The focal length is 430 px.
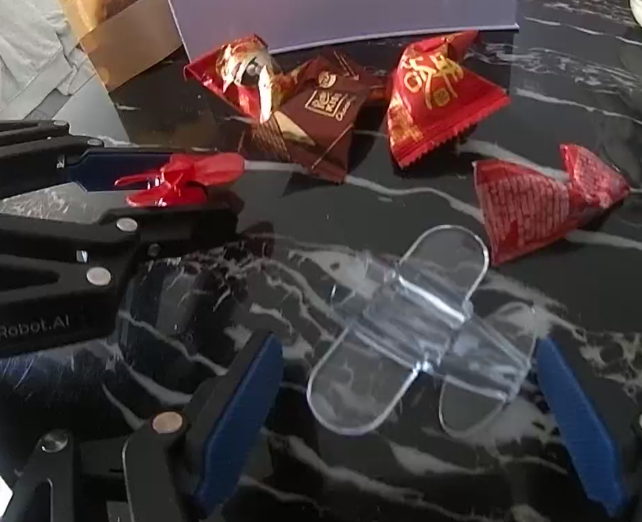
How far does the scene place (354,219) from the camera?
16.1cm

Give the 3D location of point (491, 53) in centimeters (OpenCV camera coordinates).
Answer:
(9.5, -12.0, 21.0)

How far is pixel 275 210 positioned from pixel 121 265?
2.94 inches

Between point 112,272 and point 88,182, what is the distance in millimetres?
76

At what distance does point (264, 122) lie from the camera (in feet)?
0.60

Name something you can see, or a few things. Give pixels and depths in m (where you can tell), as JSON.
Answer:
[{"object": "clear plastic propeller", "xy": [412, 337]}, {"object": "small red packet", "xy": [536, 199], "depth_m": 0.126}, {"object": "red propeller", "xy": [177, 175], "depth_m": 0.153}]

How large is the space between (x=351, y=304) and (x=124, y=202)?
134mm

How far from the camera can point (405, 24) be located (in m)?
0.23

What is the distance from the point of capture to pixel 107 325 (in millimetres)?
103

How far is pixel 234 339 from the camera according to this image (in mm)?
144

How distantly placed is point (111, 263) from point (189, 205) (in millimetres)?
43

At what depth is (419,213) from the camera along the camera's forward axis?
156 millimetres

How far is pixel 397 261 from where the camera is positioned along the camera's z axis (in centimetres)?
14.6

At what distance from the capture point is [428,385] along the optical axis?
0.12 m

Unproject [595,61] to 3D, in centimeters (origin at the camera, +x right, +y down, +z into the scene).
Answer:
(15.6, -11.6, 19.0)

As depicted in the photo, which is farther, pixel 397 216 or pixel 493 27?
pixel 493 27

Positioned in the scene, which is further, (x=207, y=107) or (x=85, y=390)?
(x=207, y=107)

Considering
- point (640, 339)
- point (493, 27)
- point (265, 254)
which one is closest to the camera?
point (640, 339)
